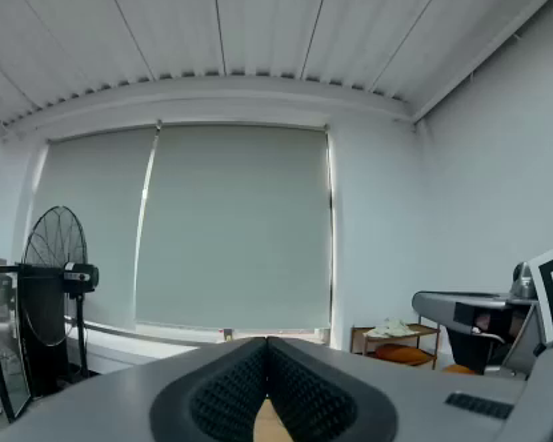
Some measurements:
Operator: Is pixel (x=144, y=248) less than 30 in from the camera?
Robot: Nope
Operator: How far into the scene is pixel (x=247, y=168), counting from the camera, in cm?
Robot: Pixel (x=247, y=168) sits about 210.6 cm away.
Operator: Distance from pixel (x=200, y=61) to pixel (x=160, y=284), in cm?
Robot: Just about 233.2 cm.
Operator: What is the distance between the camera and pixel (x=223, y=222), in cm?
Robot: 195.9 cm, roughly.
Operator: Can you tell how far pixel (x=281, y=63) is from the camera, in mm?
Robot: Around 1854 mm.
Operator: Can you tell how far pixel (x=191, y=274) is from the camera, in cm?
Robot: Pixel (x=191, y=274) sits about 182.0 cm away.
